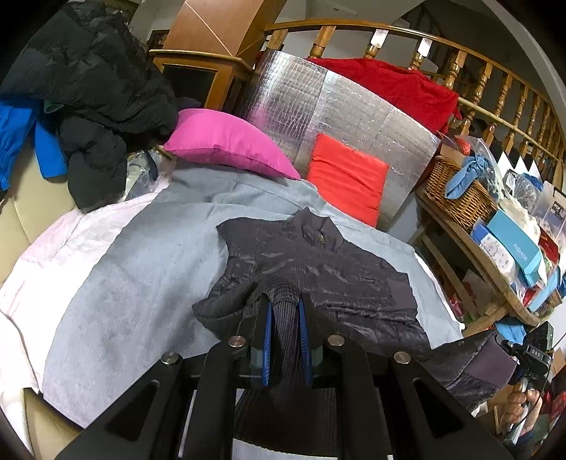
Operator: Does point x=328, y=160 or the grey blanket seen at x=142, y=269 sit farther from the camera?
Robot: The more distant is point x=328, y=160.
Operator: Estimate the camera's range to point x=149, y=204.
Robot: 18.3 inches from the camera.
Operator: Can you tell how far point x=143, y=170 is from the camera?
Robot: 18.6 inches.
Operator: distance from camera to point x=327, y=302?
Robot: Its depth is about 14.5 inches.
